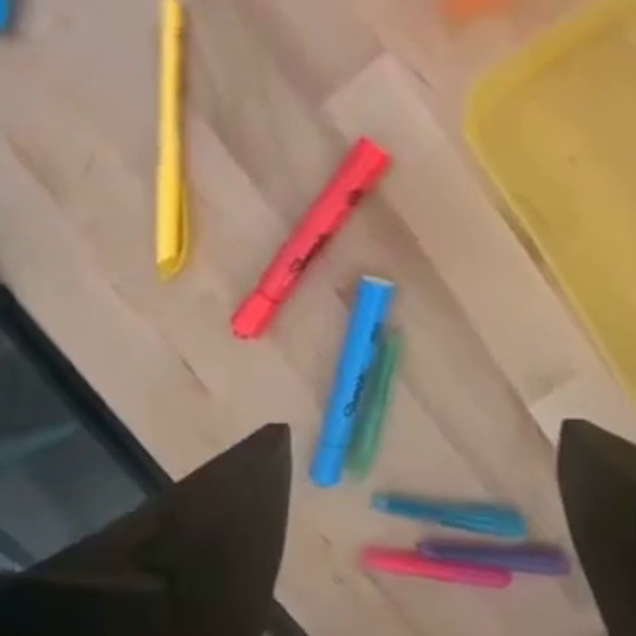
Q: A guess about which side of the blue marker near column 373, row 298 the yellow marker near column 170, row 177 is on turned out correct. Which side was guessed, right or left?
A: Left.
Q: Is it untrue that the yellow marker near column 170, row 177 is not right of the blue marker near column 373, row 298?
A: No.
